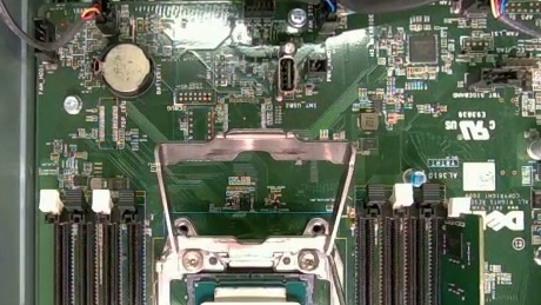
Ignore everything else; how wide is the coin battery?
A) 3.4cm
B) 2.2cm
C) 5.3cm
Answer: B
